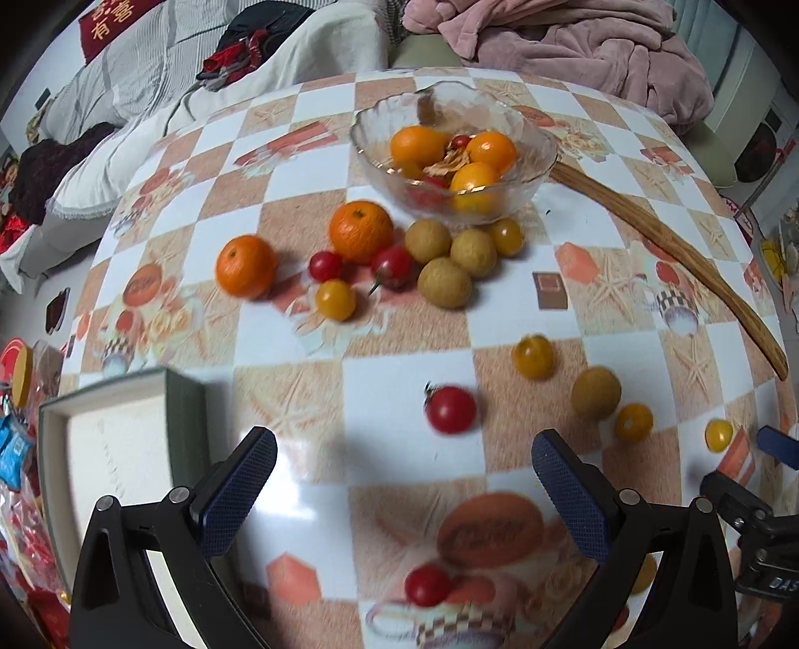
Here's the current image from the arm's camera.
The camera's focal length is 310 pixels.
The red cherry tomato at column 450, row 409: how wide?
23 millimeters

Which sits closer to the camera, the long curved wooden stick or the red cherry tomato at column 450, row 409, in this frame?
The red cherry tomato

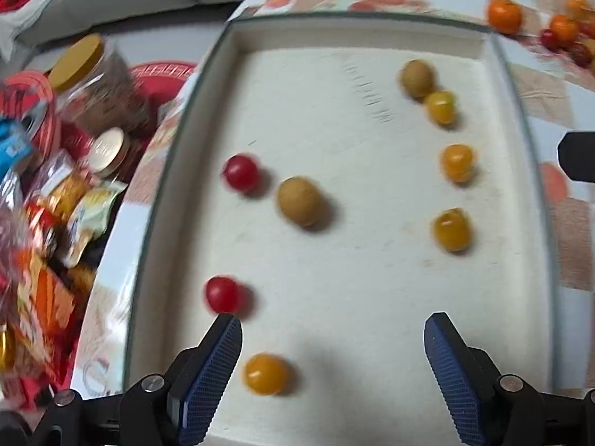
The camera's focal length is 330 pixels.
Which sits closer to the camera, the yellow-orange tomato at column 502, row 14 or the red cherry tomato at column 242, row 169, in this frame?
The red cherry tomato

